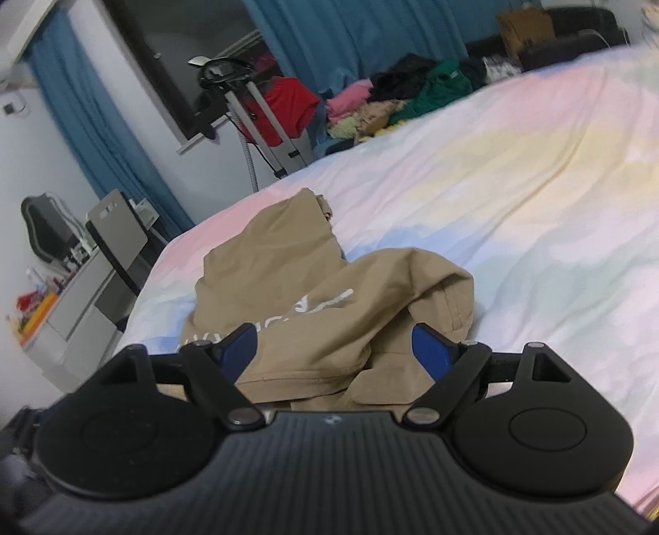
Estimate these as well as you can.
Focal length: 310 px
**Which of the chair located at (120, 231) and the pastel bedsheet located at (515, 173) is at the greater distance from the camera?**
chair

**Nearer to camera: the spot at (80, 227), or the spot at (324, 12)?**
spot at (324, 12)

**Which has the lower depth value, the spot at (190, 14) or the spot at (377, 403)?**
spot at (377, 403)

**Please give distance of the chair located at (120, 231) from the pastel bedsheet located at (515, 173). Report lengths in cm. No need to be exact. Number only.**
162

**which is nearer, the spot at (419, 54) or the spot at (427, 69)**
spot at (427, 69)

**Find the depth of the red cloth located at (284, 109). Report lengths in cm. No need to be exact. Number only.**
123

**What's the distance to the spot at (506, 22) from the camera position in cm? No need to be exact. Number only.**
101

